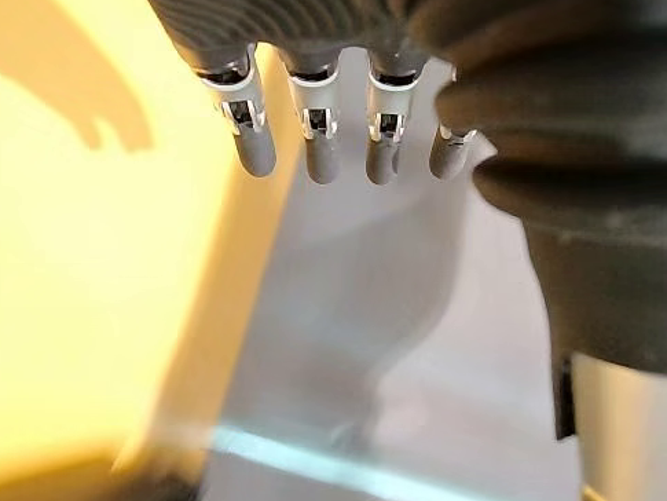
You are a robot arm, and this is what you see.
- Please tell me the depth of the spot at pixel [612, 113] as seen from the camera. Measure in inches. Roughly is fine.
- Looks like 2 inches.
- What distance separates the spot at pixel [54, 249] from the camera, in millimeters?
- Approximately 169 millimeters.
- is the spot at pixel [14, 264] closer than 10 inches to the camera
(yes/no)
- yes
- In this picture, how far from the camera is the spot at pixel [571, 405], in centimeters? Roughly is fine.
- 7 centimeters, roughly.
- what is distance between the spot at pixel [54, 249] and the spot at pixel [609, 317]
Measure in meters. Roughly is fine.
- Estimated: 0.19 meters.
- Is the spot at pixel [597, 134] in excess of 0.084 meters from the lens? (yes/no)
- no
